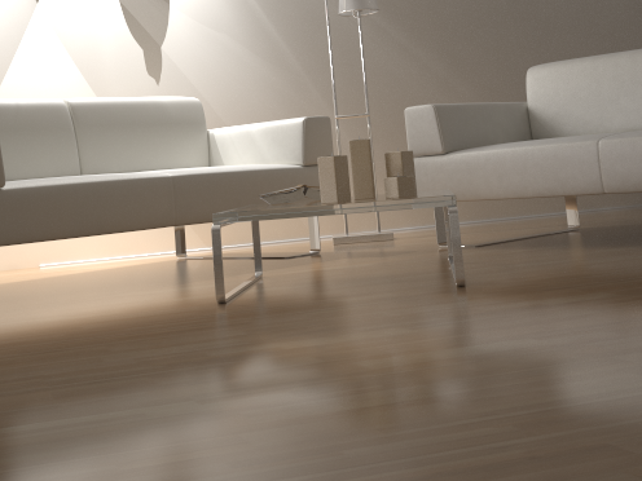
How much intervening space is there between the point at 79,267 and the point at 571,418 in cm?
407

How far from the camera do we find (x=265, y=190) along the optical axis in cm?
462

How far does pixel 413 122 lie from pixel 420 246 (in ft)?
1.93

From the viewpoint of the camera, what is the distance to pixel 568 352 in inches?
82.5

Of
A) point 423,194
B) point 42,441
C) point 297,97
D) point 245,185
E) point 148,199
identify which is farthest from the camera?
point 297,97

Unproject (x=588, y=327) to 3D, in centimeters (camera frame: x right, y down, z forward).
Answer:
(53, 16, 236)

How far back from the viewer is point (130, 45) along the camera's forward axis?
5746 mm

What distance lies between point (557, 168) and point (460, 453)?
9.46 ft

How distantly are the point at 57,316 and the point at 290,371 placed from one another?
1.41 m

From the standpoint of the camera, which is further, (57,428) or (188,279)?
(188,279)

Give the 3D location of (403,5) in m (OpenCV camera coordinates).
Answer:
(0.47, -1.29, 6.27)

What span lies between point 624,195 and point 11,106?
12.3 ft

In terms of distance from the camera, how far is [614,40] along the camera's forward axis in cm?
674

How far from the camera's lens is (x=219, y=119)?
233 inches

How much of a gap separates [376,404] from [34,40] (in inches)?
168

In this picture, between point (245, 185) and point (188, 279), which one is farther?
point (245, 185)

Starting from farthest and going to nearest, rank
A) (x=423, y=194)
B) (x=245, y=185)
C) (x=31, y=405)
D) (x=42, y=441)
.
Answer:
1. (x=245, y=185)
2. (x=423, y=194)
3. (x=31, y=405)
4. (x=42, y=441)

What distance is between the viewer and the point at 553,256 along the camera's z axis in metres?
3.99

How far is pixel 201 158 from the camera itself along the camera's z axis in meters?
5.16

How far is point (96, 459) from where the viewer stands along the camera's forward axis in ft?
5.14

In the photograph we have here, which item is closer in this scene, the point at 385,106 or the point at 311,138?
the point at 311,138

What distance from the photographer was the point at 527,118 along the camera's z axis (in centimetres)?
500

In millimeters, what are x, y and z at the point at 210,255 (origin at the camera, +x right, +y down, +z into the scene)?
(-521, 66, 5483)
